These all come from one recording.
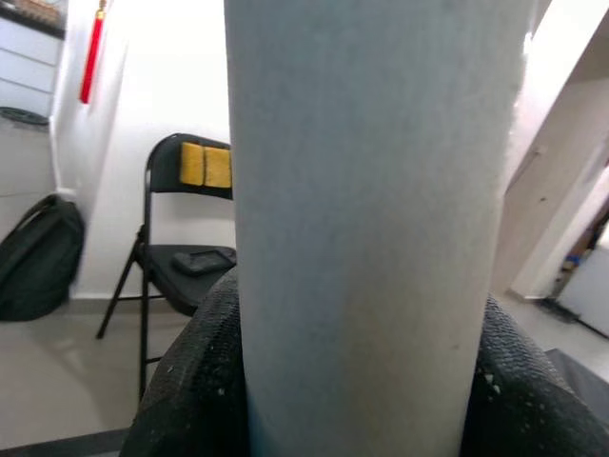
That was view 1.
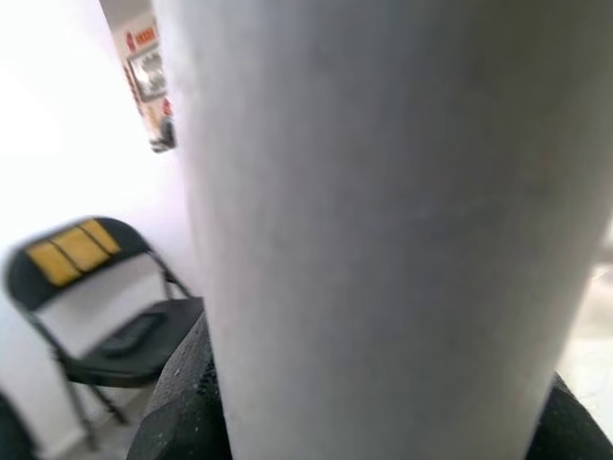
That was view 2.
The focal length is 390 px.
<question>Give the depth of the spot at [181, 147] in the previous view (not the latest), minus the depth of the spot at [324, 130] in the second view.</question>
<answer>0.999 m.</answer>
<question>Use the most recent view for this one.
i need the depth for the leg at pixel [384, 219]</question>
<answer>0.048 m.</answer>
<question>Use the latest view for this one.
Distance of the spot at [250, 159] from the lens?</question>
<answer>0.050 m.</answer>
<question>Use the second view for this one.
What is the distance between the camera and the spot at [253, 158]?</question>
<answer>0.049 m.</answer>
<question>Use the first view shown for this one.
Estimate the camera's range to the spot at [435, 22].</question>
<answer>0.051 m.</answer>
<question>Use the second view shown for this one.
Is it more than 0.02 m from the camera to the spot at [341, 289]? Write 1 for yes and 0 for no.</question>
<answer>1</answer>
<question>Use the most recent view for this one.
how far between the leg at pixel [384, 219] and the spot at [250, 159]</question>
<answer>0.018 m.</answer>
